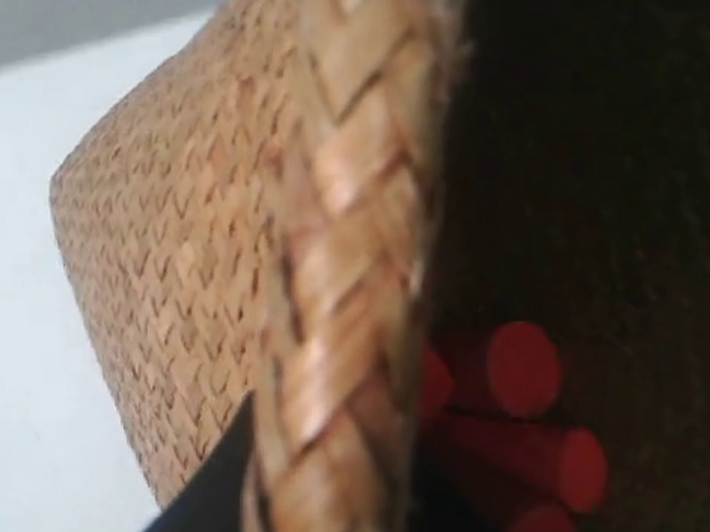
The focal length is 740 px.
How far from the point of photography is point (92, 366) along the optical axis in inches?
18.41

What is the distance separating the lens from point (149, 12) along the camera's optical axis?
100.6 cm

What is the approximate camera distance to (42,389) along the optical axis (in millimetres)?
451

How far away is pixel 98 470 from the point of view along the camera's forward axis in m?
0.42

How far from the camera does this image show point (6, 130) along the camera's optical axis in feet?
2.02

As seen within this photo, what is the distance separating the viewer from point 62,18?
93.9 centimetres

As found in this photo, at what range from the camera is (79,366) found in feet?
1.53

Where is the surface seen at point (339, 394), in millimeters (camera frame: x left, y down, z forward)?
(1, 10, 56)

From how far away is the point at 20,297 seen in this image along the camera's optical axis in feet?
1.63

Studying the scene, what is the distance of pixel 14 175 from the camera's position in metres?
0.58
